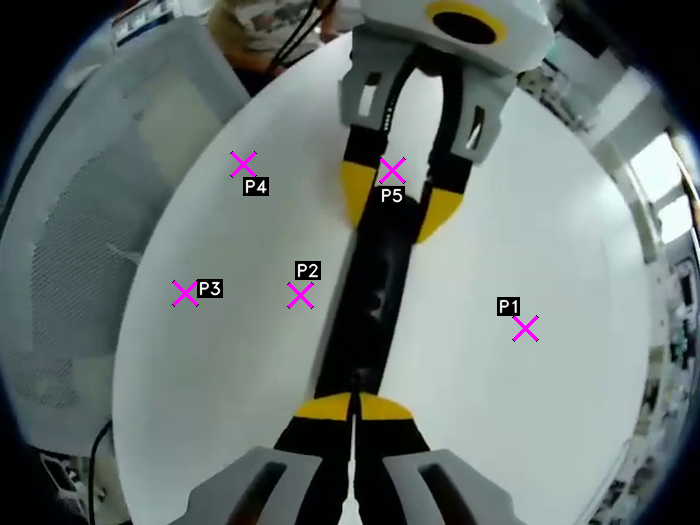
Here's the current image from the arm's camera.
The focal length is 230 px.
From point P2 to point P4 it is 12.8 cm.
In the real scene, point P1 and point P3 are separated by 28.1 cm, point to point.
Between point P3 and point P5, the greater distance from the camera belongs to point P5.
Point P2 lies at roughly 14.8 cm from the camera.
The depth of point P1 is 16.2 cm.
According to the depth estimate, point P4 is 16.7 cm from the camera.
